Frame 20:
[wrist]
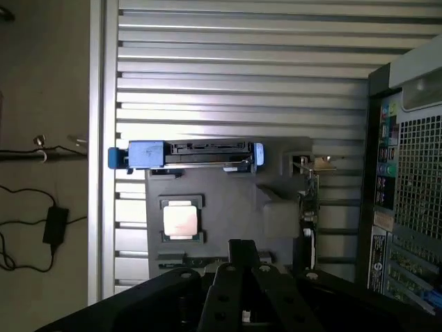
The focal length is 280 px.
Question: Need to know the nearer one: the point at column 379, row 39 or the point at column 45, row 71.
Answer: point at column 379, row 39

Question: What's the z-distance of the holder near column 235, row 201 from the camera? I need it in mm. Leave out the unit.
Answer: 355

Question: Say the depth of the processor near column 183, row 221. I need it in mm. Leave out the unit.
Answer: 343

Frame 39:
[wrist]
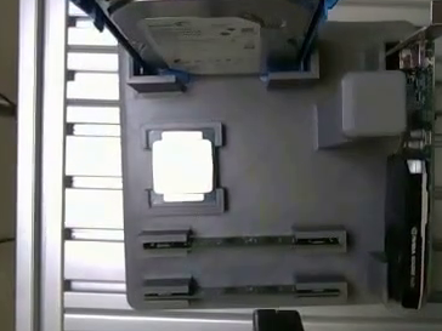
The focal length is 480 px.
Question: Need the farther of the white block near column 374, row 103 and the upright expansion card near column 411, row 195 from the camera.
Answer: upright expansion card

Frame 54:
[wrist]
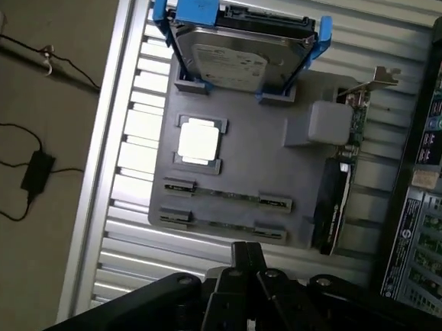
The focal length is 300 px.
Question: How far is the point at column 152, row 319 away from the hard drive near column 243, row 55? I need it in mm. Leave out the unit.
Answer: 196

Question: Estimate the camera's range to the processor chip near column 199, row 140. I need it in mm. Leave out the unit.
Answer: 335

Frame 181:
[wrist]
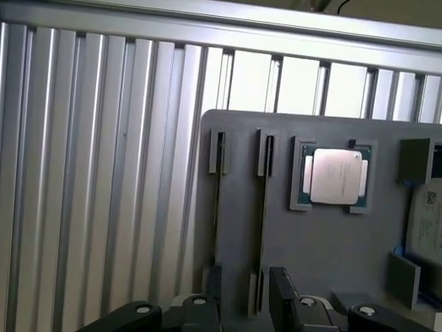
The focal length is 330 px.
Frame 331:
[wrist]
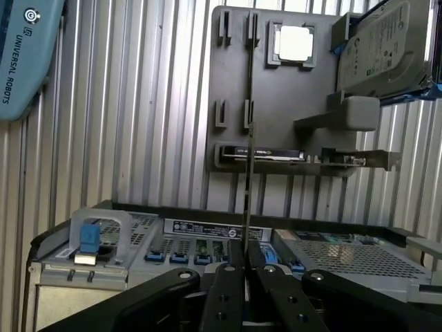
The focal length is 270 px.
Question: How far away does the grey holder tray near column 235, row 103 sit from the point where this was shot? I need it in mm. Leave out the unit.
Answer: 358

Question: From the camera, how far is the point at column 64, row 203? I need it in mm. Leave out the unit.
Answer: 357

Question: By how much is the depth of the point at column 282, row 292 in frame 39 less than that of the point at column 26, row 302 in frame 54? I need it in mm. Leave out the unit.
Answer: 931

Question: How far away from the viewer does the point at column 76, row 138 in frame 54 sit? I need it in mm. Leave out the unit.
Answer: 1225

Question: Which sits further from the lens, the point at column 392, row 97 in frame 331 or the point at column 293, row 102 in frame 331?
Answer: point at column 293, row 102 in frame 331

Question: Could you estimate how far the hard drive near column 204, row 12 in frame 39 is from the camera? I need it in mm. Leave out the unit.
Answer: 223

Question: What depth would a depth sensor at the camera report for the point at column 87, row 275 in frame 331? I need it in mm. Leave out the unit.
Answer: 202

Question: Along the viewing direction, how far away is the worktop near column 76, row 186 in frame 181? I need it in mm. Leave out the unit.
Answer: 276

